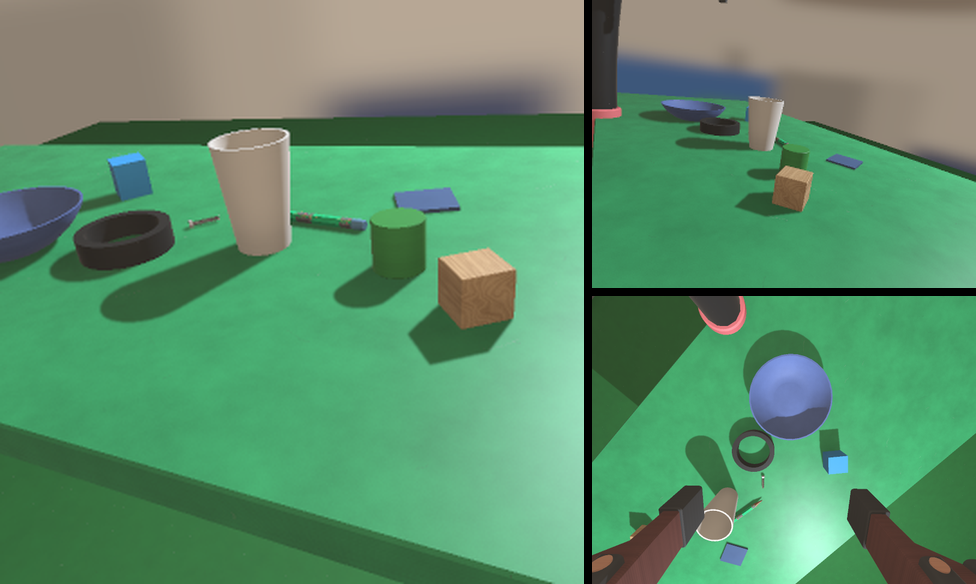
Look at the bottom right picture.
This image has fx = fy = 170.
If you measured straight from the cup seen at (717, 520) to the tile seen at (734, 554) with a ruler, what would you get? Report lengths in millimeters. Just about 161 mm.
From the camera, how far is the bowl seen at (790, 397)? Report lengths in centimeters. Roughly 38.2 cm.
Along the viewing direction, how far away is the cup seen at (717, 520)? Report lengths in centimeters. It's about 38.4 cm away.
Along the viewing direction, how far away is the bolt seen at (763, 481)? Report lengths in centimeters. 42.3 cm.
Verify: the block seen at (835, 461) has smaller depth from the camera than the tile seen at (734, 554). yes
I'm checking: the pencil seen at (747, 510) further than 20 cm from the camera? yes
